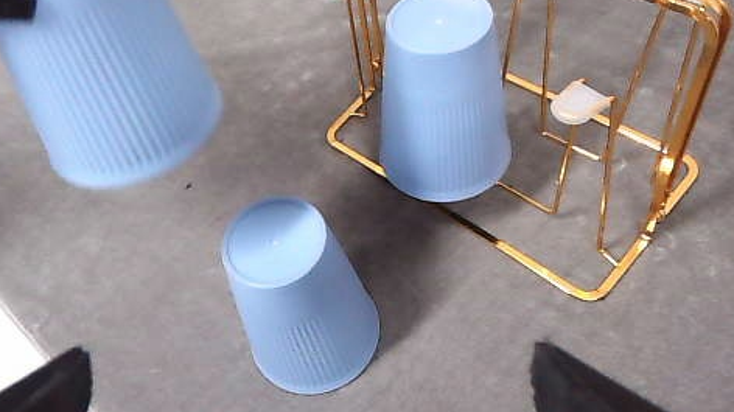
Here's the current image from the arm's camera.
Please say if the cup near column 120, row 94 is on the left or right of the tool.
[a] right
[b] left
b
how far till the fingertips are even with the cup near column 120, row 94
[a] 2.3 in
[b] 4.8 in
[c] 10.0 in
b
